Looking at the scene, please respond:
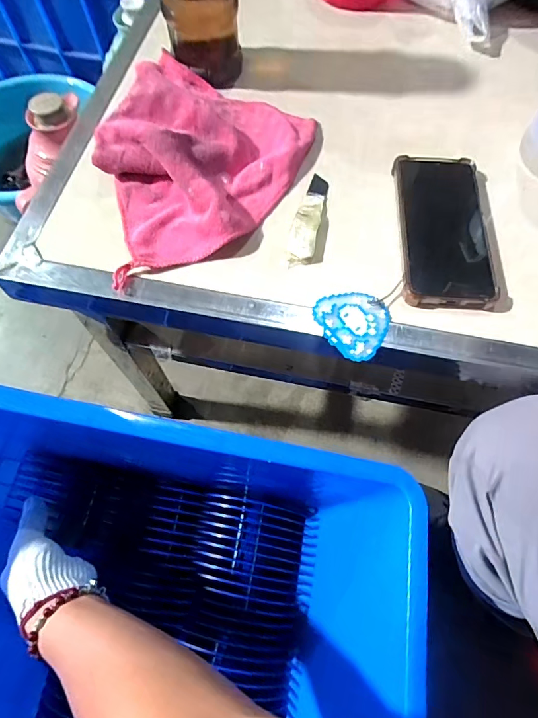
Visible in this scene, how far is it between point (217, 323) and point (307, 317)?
0.252 feet

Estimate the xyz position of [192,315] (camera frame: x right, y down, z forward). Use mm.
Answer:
(-65, -37, 360)

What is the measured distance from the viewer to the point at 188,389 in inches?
32.29

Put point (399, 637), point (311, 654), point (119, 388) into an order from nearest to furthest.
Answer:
point (399, 637) < point (311, 654) < point (119, 388)

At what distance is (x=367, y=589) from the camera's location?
41.6cm

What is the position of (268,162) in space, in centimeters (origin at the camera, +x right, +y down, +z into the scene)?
(0.0, -19.0, 41.1)

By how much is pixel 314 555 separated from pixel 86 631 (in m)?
0.328

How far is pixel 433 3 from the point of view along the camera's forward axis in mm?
522

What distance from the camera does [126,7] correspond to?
0.695 meters

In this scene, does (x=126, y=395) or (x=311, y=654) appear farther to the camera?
(x=126, y=395)

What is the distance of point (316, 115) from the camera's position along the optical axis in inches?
17.95

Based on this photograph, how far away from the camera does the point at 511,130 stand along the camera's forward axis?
0.445m

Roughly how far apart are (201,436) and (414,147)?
35.8cm

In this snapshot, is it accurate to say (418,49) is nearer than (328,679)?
No

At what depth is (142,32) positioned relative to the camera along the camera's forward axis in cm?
69.8

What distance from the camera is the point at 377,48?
506 mm

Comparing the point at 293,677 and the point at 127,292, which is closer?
the point at 127,292

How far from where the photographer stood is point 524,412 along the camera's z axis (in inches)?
13.40

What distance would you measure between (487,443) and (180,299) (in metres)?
0.275

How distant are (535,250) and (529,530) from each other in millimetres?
241

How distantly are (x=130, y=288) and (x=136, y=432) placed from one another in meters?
0.122

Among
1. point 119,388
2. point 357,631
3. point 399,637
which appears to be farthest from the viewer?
point 119,388

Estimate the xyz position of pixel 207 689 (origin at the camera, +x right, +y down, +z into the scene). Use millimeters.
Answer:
(-40, 213, 274)
